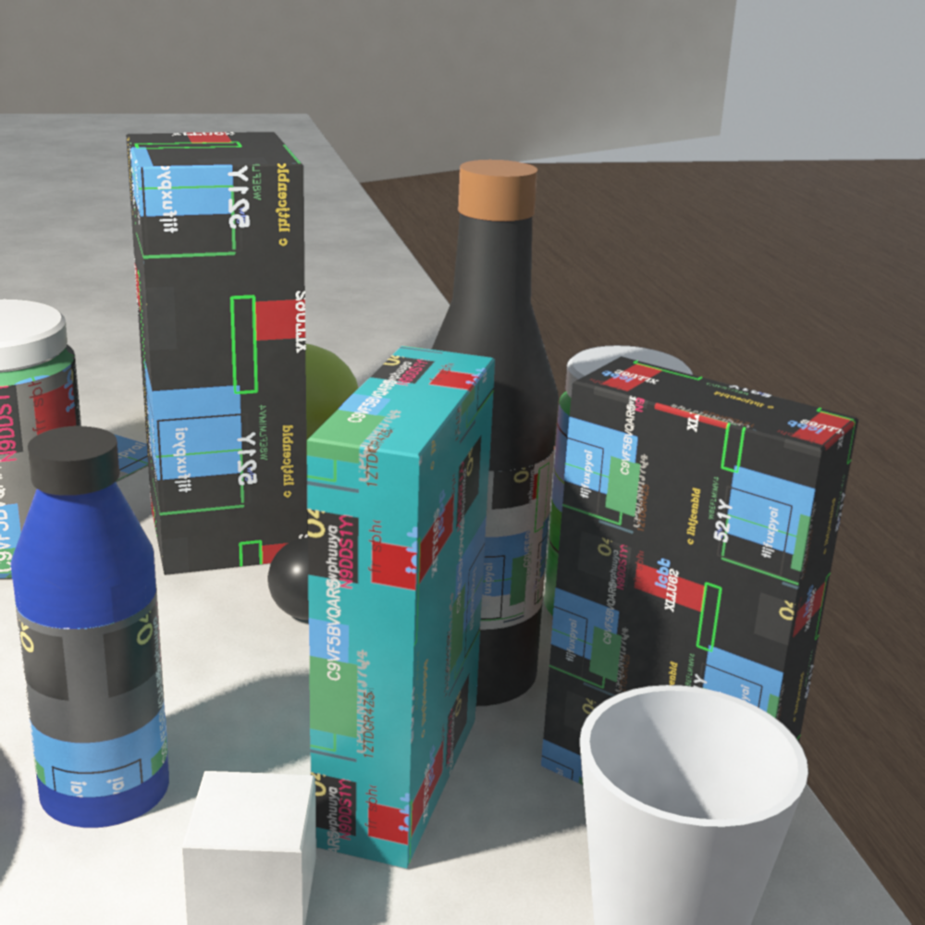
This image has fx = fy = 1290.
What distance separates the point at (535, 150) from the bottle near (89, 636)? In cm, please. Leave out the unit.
504.1

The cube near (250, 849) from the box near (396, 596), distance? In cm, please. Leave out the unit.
9.7

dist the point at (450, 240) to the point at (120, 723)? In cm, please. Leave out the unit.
373.2

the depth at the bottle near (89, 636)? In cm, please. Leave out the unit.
45.4

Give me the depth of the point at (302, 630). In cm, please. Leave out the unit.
62.1

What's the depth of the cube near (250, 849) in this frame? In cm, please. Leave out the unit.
42.7

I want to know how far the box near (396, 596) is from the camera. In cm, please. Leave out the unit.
42.9

